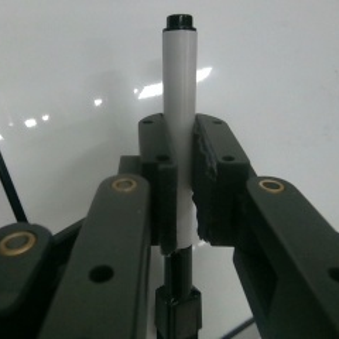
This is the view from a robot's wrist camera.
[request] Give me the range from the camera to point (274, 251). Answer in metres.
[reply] 0.061 metres
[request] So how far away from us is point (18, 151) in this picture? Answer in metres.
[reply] 0.104 metres
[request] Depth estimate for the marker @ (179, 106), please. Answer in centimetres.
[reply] 9.9 centimetres
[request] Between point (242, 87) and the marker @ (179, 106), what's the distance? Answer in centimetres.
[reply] 5.5 centimetres
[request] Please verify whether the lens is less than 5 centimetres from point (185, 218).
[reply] no
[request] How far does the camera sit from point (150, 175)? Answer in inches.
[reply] 3.2 inches
